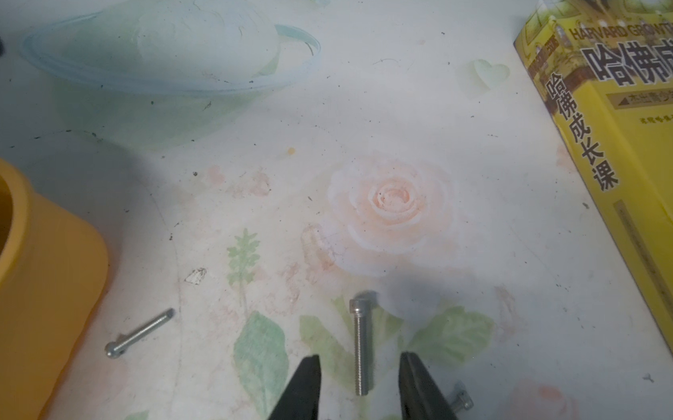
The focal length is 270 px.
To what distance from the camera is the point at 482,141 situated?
0.716 feet

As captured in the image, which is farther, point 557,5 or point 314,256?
point 557,5

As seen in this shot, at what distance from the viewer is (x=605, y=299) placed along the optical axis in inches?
6.59

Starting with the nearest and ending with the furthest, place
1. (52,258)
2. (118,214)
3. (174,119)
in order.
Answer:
(52,258)
(118,214)
(174,119)

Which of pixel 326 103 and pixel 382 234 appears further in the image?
pixel 326 103

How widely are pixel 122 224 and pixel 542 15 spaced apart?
37.2cm

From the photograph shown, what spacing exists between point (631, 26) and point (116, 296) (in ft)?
1.429

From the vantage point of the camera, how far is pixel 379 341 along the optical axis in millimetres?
164

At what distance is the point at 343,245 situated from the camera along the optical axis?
0.188 metres

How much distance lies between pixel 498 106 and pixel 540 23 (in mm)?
76

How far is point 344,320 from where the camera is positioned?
0.169 metres

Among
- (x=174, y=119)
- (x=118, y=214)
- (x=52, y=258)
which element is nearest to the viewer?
(x=52, y=258)

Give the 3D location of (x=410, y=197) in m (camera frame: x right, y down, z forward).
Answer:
(0.057, -0.009, 0.201)

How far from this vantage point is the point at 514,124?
0.224 m

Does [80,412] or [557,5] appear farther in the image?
[557,5]

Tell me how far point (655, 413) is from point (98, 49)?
0.499 meters

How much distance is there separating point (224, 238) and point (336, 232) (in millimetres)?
78

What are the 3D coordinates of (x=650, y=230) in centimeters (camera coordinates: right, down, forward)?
(19.8, 1.2, 15.6)

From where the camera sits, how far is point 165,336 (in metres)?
0.170

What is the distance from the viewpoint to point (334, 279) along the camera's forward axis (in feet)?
0.589

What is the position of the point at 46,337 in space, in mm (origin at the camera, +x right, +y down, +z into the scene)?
(-145, 60, 144)

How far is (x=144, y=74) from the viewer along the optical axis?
0.257 meters

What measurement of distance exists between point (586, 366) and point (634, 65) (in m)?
0.213
